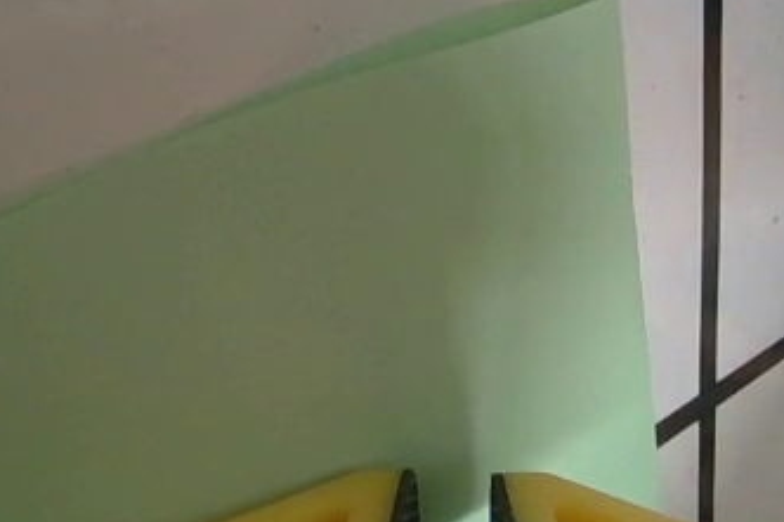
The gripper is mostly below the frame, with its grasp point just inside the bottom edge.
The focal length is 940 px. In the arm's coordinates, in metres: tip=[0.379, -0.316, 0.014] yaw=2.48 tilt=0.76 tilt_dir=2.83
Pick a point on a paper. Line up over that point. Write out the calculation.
Paper: pixel (374, 268)
Spot straight below the gripper: (444, 507)
Gap right in the image: about -0.008 m
Gap up in the image: about 0.028 m
Image right, in the arm's axes = (cos(yaw), sin(yaw)) = (cos(2.48), sin(2.48)) = (-0.789, 0.614)
Image up, in the arm's axes = (-sin(yaw), cos(yaw)) = (-0.614, -0.789)
Move = gap right * image right + gap up * image up = -0.008 * (-0.789, 0.614) + 0.028 * (-0.614, -0.789) = (-0.011, -0.027) m
Target = tip + move = (0.379, -0.316) + (-0.011, -0.027) = (0.368, -0.343) m
Length of the move = sqrt((-0.011)^2 + (-0.027)^2) = 0.029 m
Lined up already (within 0.02 m)? 0.029 >= 0.02, so no
